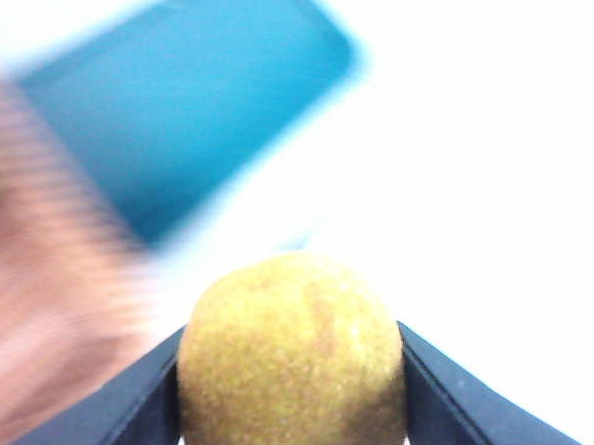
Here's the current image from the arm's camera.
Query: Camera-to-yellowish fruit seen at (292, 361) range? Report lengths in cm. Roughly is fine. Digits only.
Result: 9
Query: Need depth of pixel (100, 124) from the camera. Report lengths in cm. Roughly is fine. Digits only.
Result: 32
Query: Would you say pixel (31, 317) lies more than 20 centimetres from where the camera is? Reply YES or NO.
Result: YES.
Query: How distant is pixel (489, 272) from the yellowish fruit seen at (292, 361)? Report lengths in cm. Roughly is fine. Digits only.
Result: 34
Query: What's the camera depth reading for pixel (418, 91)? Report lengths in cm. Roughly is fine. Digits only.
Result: 41
